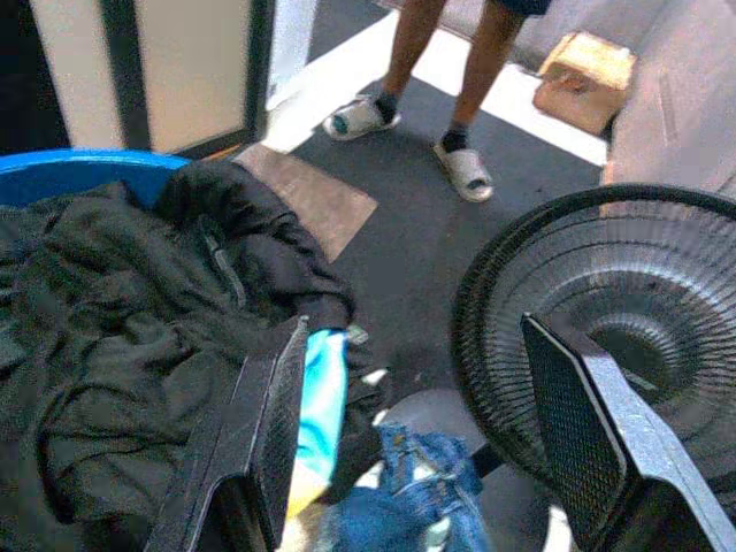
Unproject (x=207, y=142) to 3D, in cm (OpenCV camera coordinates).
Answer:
(-34.2, -27.3, 99.2)

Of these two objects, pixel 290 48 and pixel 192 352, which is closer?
pixel 192 352

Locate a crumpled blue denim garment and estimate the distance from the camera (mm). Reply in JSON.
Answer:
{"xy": [397, 506], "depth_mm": 631}

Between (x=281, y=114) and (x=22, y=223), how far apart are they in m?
0.953

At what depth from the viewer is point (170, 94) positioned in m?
0.853

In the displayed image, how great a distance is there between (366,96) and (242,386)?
139.7 cm

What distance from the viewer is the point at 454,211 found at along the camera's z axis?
45.72 inches

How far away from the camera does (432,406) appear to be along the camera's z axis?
0.825 metres

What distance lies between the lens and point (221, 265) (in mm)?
362

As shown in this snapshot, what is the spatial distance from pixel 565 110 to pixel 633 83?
0.785ft

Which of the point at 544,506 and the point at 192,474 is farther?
the point at 544,506

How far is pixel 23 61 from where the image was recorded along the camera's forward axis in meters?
0.340

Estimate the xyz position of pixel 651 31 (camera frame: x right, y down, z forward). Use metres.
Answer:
(0.970, -0.814, 1.585)

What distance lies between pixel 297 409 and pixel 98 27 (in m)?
0.796

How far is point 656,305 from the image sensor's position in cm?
39.2

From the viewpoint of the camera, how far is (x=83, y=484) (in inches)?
6.92

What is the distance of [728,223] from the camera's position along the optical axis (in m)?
0.359

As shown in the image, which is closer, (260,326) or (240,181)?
(260,326)
